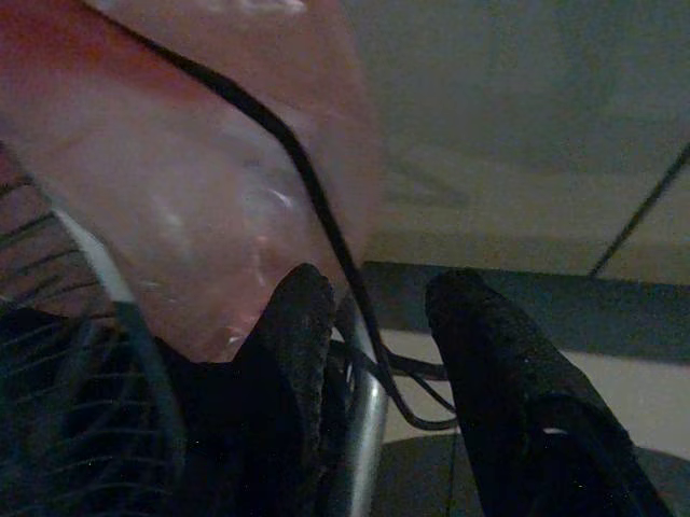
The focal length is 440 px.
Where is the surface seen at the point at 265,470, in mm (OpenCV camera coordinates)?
(-12, 29, 61)

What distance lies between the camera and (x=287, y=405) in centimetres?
6.4

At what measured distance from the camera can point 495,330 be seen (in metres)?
0.07

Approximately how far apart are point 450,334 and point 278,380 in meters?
0.04

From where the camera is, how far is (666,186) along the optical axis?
0.34m

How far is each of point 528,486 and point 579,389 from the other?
15mm

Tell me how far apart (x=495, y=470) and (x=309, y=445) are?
0.03 metres

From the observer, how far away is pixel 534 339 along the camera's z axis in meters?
0.07

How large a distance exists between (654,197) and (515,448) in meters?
0.38

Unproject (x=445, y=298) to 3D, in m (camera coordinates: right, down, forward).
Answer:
(0.020, 0.008, 0.092)

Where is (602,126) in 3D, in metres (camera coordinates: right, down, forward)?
(0.162, -0.087, 0.277)

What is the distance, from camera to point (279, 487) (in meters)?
0.06

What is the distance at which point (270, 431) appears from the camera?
0.06 meters

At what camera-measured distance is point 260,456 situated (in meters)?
0.06

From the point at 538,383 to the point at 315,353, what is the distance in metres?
0.04

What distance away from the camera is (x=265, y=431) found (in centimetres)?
6.2

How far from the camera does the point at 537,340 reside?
0.07m
